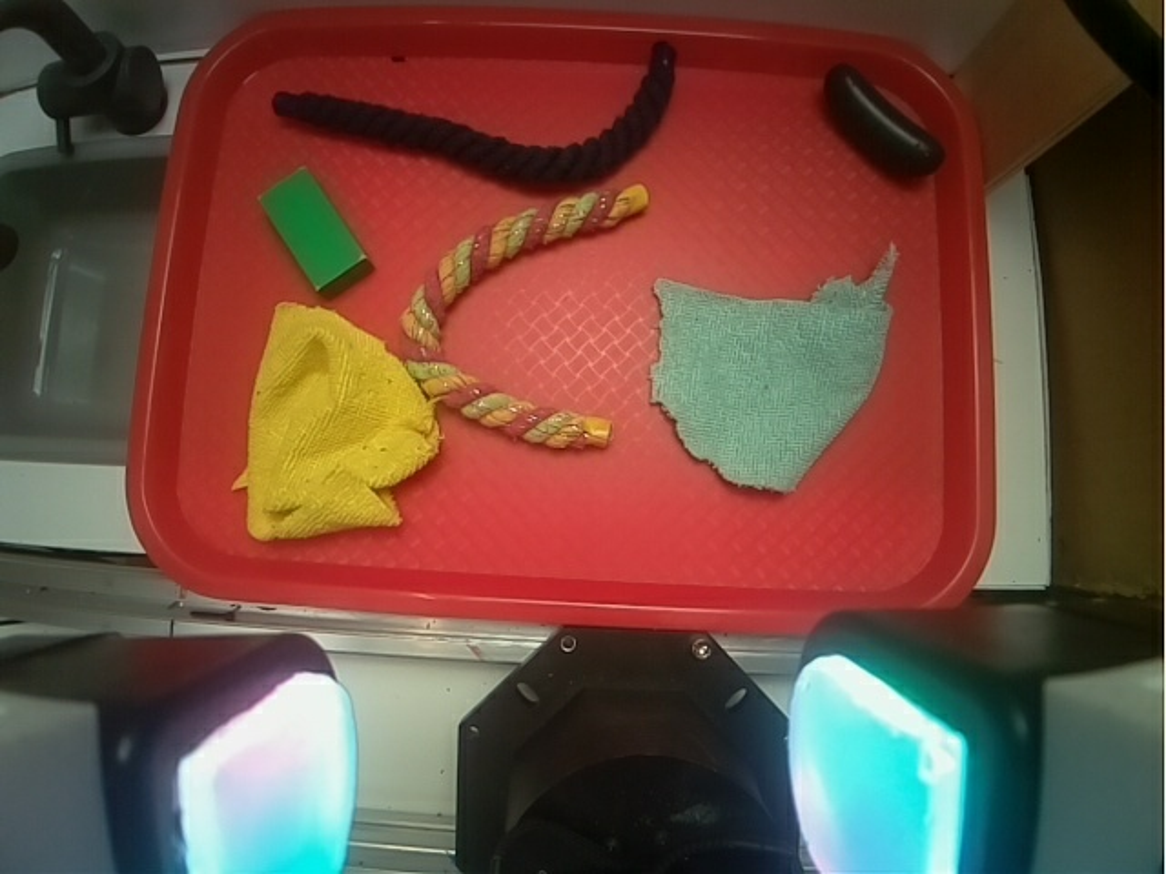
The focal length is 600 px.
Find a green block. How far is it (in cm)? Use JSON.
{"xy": [314, 230], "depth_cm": 29.1}
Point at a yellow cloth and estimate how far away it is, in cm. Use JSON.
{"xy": [337, 425], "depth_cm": 27.5}
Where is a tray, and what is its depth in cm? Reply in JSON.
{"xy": [948, 365], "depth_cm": 28.4}
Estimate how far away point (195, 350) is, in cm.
30.2
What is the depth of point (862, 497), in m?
0.282
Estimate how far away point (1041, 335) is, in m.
0.292
